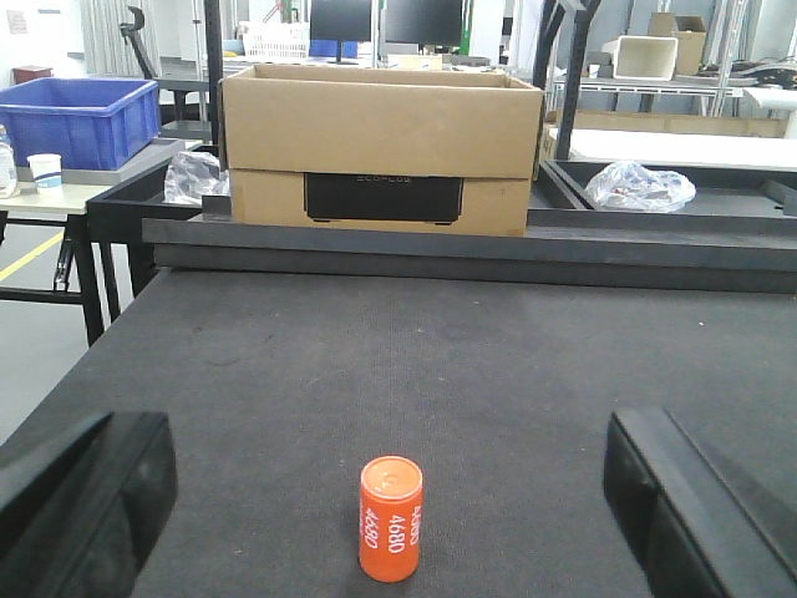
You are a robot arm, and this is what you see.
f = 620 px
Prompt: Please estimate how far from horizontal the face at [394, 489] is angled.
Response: about 2°

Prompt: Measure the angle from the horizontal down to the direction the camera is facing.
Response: about 26°

